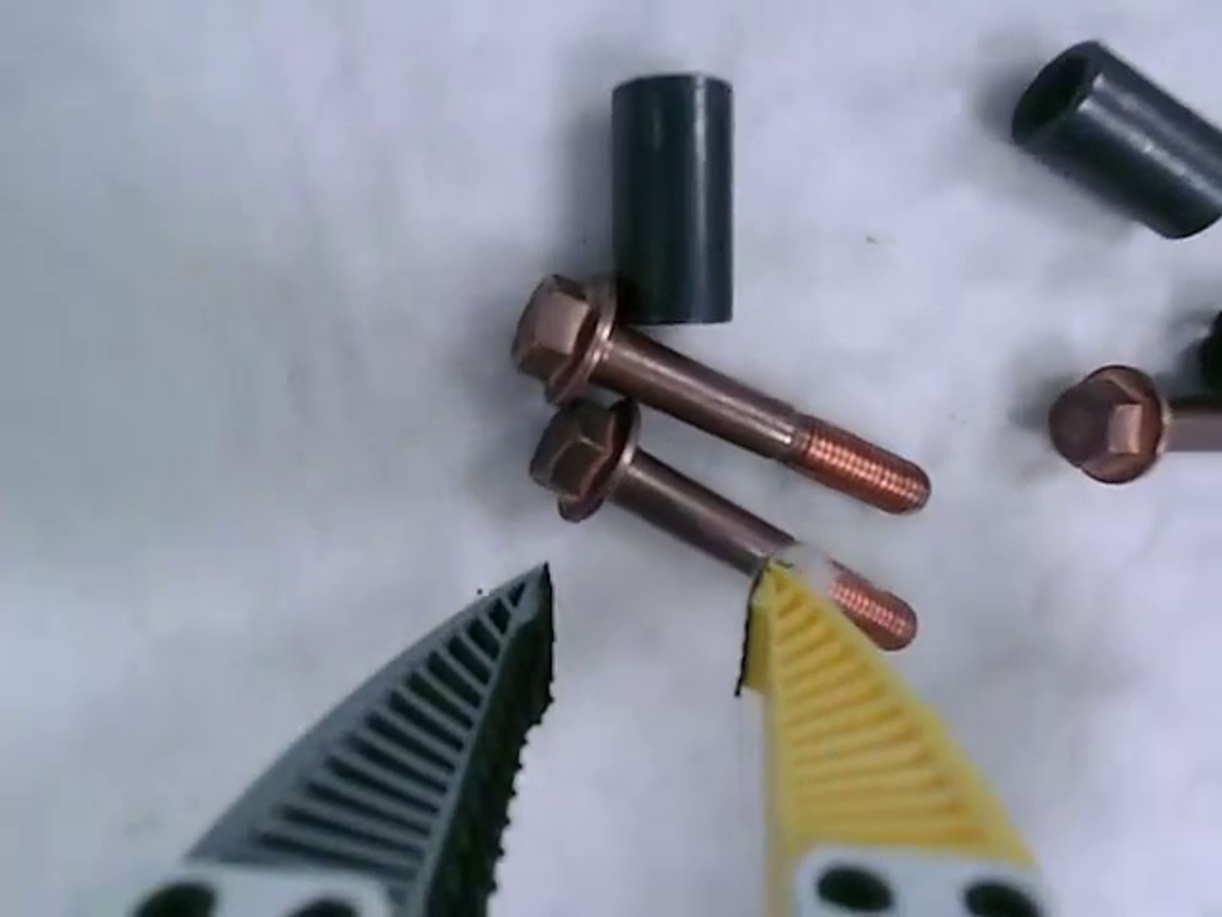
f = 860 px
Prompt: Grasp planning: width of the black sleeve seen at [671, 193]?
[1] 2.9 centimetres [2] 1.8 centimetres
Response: 2

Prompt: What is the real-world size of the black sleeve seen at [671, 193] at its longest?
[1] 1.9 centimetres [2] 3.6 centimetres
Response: 2

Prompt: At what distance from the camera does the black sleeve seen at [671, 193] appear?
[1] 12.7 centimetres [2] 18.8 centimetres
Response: 1

